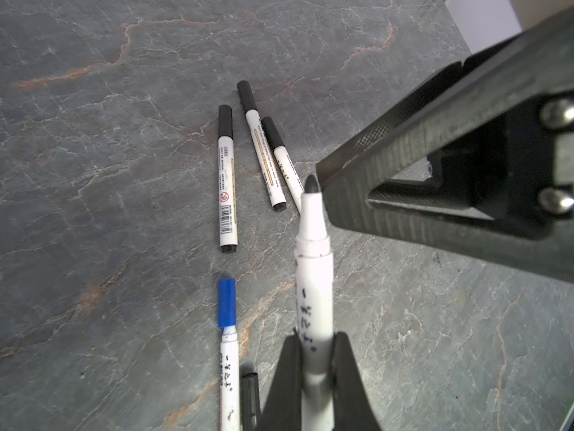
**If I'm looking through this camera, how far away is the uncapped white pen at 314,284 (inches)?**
around 3.2 in

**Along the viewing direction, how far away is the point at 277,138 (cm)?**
around 25.5 cm

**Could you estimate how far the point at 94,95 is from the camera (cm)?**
around 22.7 cm

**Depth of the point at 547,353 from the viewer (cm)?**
around 30.5 cm

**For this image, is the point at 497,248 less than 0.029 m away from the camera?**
no

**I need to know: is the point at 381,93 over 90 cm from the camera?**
no

